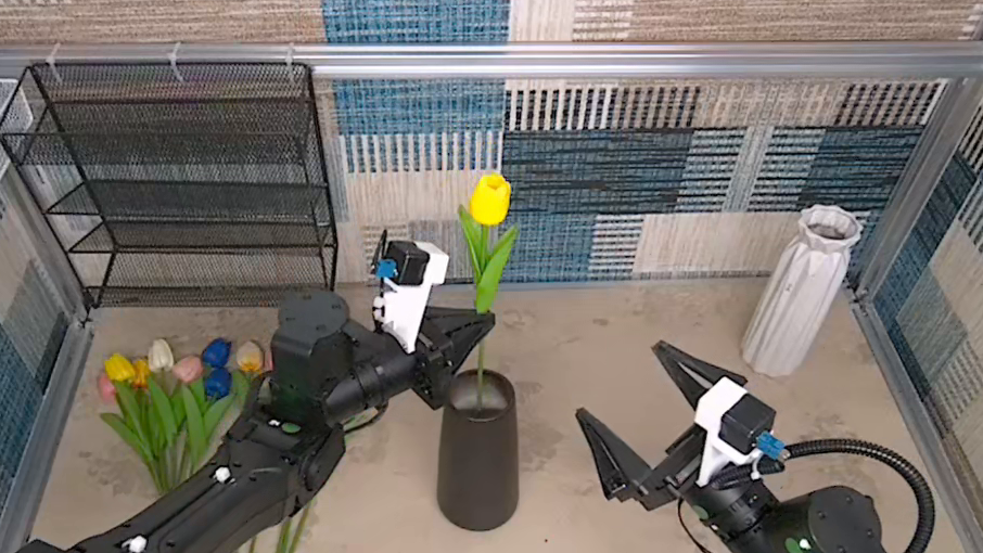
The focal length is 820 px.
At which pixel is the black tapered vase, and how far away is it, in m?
(477, 460), 0.942 m
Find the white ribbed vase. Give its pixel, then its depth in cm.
(788, 318), 104.6 cm
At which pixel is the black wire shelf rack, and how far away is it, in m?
(160, 184), 1.122 m
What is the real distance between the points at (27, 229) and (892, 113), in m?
1.169
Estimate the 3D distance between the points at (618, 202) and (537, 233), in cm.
12.6
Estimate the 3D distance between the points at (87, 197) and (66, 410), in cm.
29.1
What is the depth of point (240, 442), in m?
0.639
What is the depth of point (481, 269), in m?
0.747
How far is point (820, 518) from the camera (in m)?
0.583
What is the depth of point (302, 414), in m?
0.691
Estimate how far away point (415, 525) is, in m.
0.993
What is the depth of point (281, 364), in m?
0.652
